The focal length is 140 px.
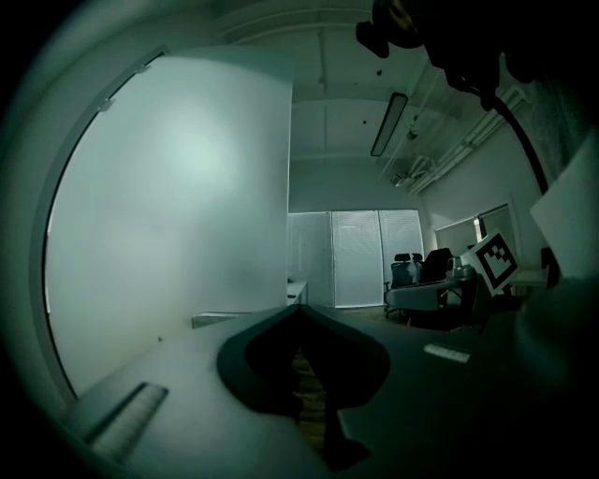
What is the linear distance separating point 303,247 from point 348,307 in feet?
5.760

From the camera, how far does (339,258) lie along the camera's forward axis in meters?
3.162

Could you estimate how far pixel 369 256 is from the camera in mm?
3066

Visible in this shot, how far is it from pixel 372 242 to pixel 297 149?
2818mm

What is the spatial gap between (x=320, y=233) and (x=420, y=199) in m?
2.964

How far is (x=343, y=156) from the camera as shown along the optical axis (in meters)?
3.160

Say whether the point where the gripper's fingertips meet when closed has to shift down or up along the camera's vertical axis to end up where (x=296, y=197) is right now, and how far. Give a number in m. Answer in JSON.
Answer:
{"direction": "up", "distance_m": 1.025}

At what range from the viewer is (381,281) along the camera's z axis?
9.641 ft

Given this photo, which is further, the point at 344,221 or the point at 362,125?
the point at 344,221

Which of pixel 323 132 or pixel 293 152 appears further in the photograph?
pixel 293 152

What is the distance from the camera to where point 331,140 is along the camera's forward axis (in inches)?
106.00

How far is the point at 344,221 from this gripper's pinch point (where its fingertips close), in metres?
3.363

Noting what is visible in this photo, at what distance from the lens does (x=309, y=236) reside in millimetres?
3327

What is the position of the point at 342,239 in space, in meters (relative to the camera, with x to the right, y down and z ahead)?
(1.000, 0.050, 3.219)

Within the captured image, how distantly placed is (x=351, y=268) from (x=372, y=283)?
0.629m

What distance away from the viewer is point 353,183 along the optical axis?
331.9cm

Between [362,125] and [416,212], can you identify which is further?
[416,212]

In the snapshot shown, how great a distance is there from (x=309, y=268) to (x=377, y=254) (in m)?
1.640

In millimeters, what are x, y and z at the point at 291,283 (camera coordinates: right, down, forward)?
(-130, 789, 2290)

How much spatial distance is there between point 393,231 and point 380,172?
1604 mm

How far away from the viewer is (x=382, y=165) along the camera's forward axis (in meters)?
3.290

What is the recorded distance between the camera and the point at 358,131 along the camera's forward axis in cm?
234.5

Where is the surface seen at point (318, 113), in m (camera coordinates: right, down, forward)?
(0.343, -2.186, 2.019)

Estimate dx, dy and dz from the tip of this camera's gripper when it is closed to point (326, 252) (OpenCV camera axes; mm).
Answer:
(614, 300, 3112)
